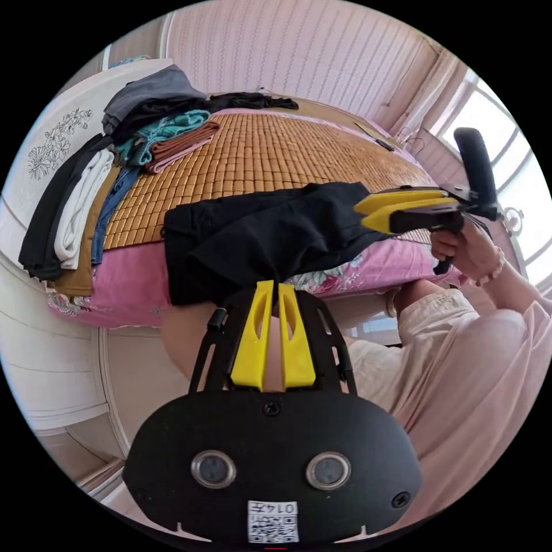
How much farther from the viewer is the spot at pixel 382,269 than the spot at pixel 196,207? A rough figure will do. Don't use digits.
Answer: one hundred sixteen millimetres
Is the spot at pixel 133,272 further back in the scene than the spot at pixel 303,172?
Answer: no
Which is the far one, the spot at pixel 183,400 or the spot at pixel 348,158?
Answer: the spot at pixel 348,158
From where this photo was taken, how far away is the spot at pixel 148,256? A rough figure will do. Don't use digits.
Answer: two hundred ninety-seven millimetres
